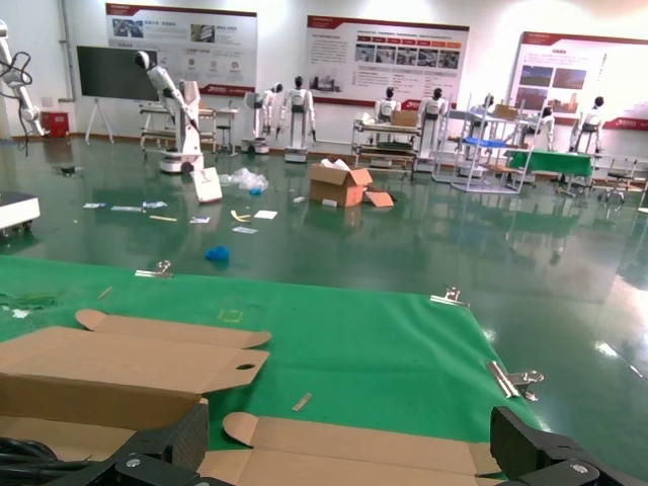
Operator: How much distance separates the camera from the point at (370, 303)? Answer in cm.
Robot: 75.0
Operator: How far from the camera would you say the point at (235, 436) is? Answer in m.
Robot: 0.416
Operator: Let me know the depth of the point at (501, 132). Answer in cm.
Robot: 557.6
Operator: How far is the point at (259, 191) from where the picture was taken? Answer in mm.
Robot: 4642
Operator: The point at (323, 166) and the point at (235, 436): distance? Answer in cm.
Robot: 399.9
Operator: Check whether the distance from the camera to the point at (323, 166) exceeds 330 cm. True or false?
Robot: true
